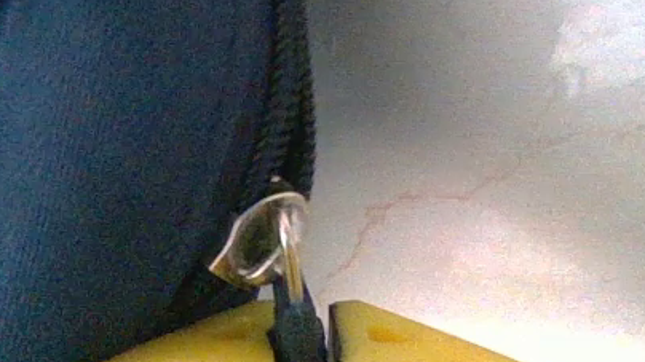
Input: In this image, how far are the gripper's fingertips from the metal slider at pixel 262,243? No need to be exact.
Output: around 2 centimetres
